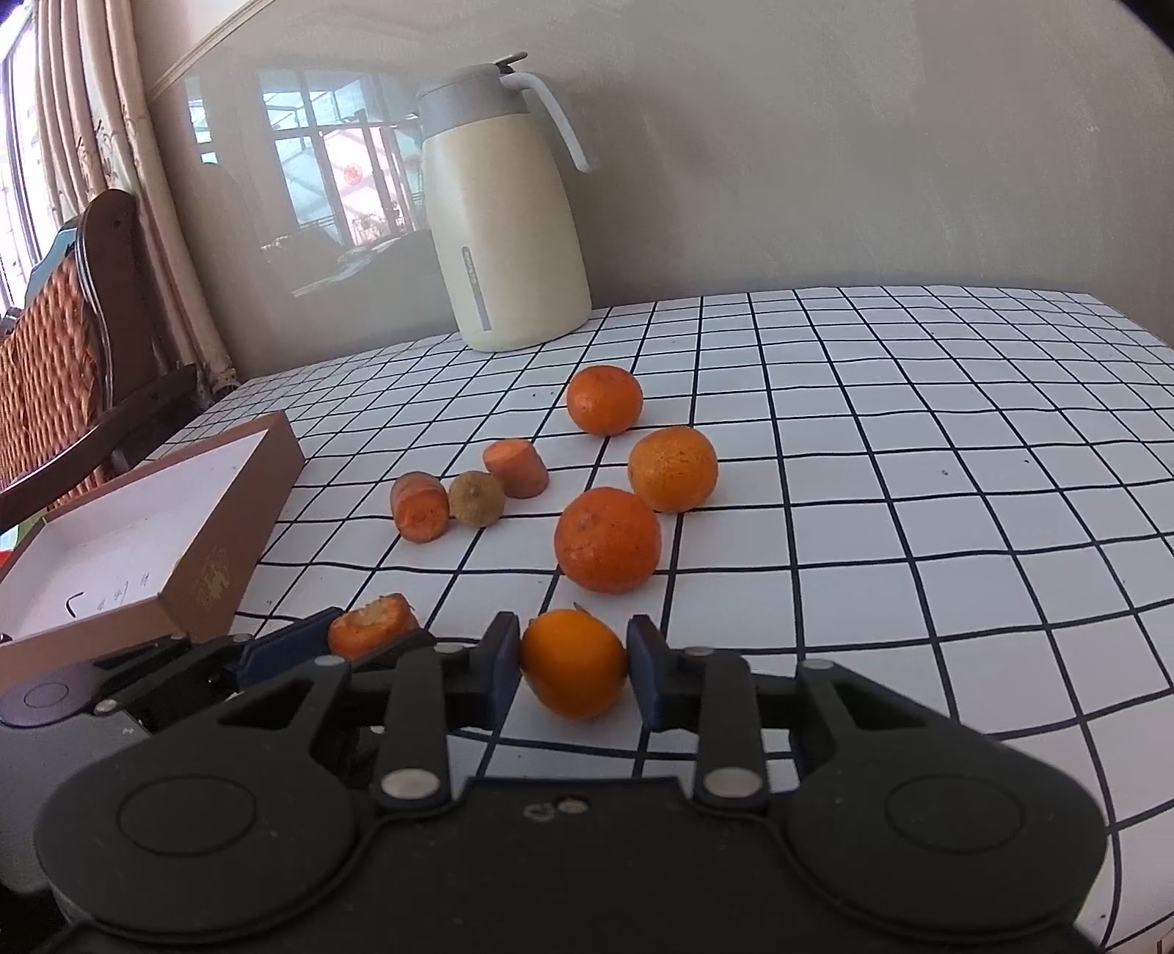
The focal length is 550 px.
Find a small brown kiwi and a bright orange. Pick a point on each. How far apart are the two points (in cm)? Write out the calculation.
Small brown kiwi: pixel (475, 494), depth ≈ 25.1 cm
Bright orange: pixel (609, 534), depth ≈ 19.0 cm
Offset across the image ≈ 6.0 cm
Depth offset = 25.1 − 19.0 = 6.1 cm
Distance = √(offset across the image² + depth offset²) = √(6.0² + 6.1²) = 8.6 cm
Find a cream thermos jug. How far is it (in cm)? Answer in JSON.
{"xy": [495, 197], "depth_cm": 41.4}
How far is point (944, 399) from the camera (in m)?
0.268
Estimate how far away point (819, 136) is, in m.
0.415
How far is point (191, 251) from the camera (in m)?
0.650
